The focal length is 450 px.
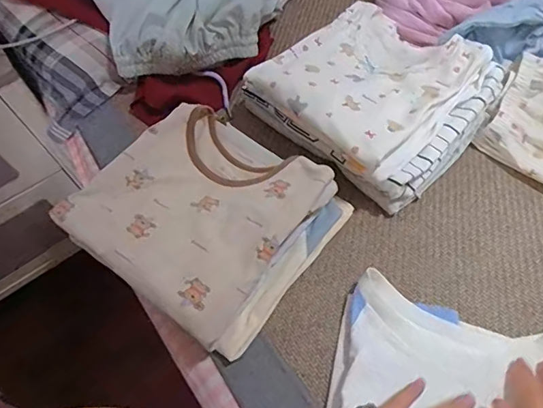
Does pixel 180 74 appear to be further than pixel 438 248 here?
Yes

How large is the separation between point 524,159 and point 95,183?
51.6 centimetres

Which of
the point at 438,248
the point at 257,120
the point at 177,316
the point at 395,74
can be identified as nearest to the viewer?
the point at 177,316

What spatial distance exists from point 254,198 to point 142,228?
0.121 metres

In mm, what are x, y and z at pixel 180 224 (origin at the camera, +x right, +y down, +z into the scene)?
(-95, 20, 498)

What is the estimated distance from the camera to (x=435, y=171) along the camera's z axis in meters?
0.527

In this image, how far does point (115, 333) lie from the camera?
111.2 cm

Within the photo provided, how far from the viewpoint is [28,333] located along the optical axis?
103.6 centimetres

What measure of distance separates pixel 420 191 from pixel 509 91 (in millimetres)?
180

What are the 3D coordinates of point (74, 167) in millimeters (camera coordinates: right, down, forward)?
(-286, -56, 690)

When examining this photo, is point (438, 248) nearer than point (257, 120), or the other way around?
point (438, 248)

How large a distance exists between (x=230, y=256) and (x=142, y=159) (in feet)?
0.563

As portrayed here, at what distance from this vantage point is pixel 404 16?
0.664m

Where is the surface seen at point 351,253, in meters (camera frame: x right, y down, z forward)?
(0.091, 0.054, 0.507)

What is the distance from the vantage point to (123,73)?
0.673 meters

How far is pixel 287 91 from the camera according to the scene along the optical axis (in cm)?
53.7

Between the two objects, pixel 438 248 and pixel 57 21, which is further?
pixel 57 21

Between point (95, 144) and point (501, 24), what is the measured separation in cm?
60.0

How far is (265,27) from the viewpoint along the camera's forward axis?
2.467 feet

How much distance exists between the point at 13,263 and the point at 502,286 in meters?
0.877

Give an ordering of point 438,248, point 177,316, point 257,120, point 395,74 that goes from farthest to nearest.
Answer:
1. point 257,120
2. point 395,74
3. point 438,248
4. point 177,316

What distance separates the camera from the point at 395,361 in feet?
1.361

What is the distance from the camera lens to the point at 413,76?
1.811ft
